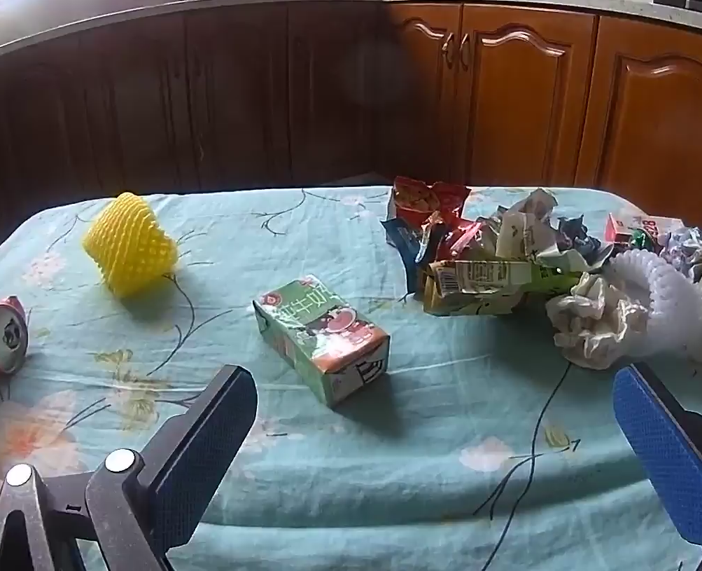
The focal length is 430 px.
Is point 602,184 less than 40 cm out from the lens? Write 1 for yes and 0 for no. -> 0
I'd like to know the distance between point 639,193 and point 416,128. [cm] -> 87.0
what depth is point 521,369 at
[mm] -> 229
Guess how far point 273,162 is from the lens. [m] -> 1.485
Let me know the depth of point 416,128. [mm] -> 1481
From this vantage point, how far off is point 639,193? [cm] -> 79.9
